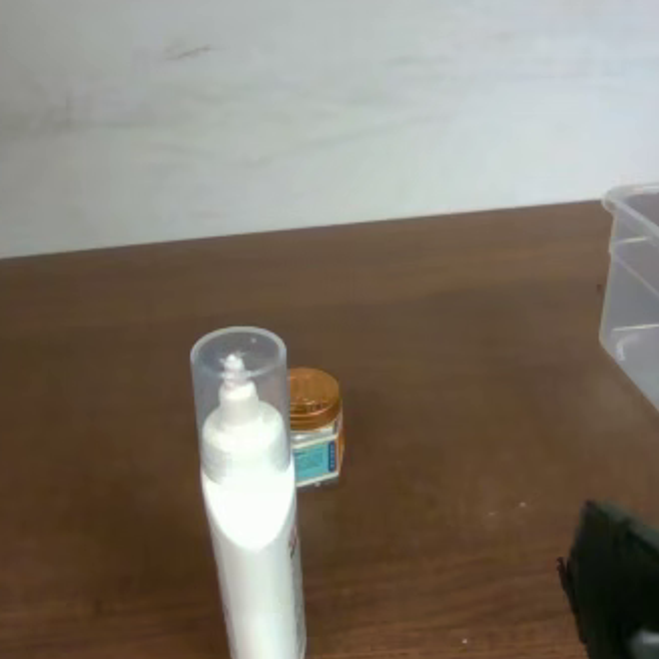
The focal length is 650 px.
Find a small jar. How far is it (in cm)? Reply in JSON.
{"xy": [313, 387], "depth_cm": 31.7}
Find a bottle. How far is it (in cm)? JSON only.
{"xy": [239, 355], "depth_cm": 19.2}
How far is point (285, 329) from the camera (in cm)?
47.3
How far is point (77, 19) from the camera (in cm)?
53.5
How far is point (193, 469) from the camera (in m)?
0.356
